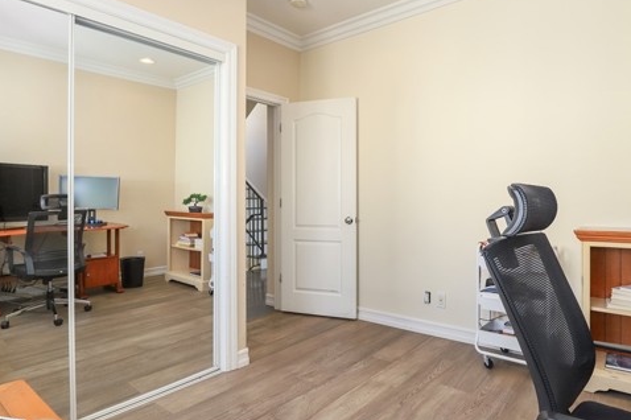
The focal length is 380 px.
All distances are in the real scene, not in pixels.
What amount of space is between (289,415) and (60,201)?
1698mm

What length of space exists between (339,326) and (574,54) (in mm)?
2945

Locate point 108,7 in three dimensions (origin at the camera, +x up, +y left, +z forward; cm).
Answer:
(113, 114, 217)

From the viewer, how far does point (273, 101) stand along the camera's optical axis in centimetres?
407

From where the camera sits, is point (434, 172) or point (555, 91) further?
point (434, 172)

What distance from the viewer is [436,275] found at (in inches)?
132

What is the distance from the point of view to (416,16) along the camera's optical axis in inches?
134

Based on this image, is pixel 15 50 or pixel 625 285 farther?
pixel 625 285

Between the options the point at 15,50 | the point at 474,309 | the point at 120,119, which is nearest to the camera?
the point at 15,50

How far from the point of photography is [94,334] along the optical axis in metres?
2.36

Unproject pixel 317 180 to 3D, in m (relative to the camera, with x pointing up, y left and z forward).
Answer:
(0.31, -0.03, 3.98)

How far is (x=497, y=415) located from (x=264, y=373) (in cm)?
148

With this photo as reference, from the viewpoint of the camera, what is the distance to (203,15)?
8.55 ft

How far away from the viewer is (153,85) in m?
2.54

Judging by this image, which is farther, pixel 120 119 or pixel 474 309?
pixel 474 309

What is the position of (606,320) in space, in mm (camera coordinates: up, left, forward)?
(-757, -2009, 2548)

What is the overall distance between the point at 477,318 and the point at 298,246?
1905mm

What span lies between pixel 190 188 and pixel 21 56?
3.73 ft

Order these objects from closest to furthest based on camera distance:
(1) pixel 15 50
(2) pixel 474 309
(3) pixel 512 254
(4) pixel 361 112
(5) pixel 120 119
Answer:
(3) pixel 512 254, (1) pixel 15 50, (5) pixel 120 119, (2) pixel 474 309, (4) pixel 361 112

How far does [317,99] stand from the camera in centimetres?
417

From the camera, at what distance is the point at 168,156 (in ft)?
8.55

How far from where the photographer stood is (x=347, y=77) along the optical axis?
3922mm

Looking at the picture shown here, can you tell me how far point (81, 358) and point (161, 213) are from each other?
931 mm
